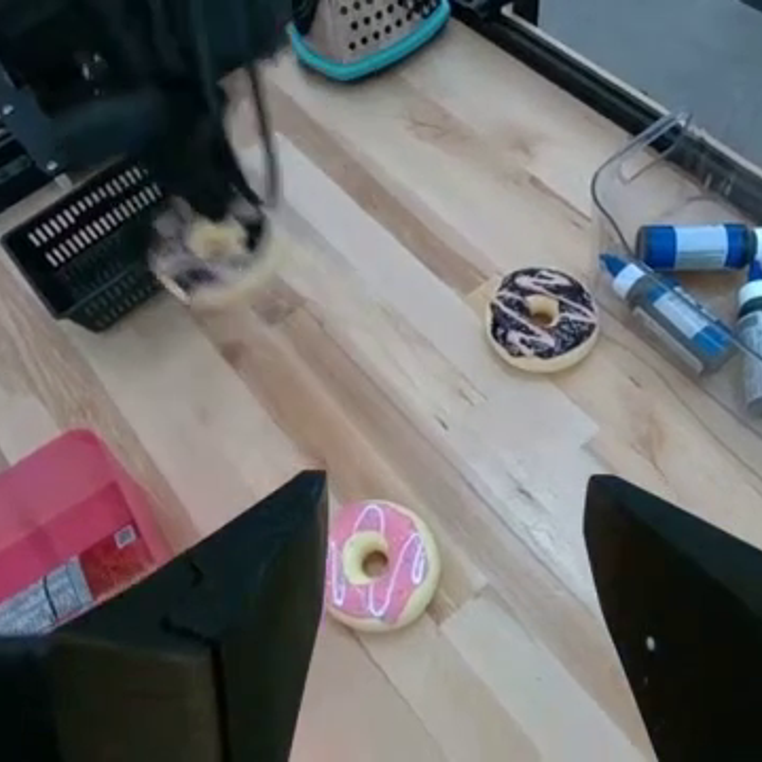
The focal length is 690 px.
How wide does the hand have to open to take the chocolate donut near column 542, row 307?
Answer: around 3.1 inches
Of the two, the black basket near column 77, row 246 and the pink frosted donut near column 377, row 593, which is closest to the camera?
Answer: the pink frosted donut
